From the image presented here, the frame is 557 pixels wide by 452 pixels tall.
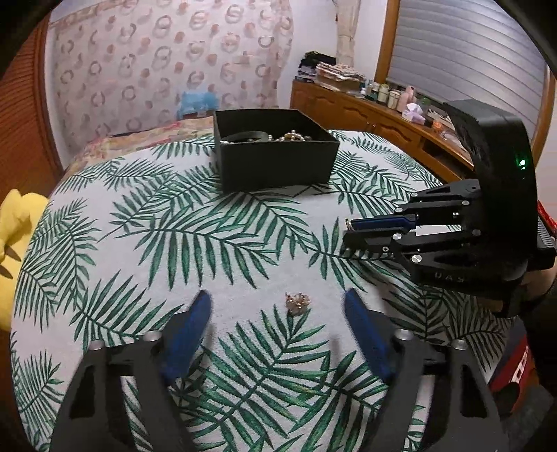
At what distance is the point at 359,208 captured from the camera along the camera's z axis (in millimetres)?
228

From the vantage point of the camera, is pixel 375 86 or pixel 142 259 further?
pixel 375 86

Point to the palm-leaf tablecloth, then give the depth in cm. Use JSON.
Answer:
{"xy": [226, 250], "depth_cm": 17.0}

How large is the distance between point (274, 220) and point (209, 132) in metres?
1.09

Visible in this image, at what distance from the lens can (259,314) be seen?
138 millimetres

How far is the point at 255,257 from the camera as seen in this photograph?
169 mm

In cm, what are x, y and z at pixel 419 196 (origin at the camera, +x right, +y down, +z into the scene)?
(12.9, -3.7, 16.3)

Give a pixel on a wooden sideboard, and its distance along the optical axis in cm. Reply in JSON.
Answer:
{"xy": [376, 111], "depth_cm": 117.2}

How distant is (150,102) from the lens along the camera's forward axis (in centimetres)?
138.5

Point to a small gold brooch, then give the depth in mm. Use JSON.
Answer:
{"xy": [298, 303], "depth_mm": 141}

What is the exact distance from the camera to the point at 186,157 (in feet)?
0.87

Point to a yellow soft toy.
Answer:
(17, 229)

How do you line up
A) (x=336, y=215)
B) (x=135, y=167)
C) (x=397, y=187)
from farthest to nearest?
(x=397, y=187)
(x=135, y=167)
(x=336, y=215)

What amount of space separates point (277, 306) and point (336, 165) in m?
0.23

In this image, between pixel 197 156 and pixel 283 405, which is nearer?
pixel 283 405

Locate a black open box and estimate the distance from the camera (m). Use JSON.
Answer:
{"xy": [275, 153], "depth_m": 0.199}

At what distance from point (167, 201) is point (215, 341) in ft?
0.50

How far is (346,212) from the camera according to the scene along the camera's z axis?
0.723 ft

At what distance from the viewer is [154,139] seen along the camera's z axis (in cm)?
98.0

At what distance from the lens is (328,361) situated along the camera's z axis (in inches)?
4.70

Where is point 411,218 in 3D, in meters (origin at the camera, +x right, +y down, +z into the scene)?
(0.110, -0.015, 0.152)

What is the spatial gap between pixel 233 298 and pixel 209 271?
29 mm
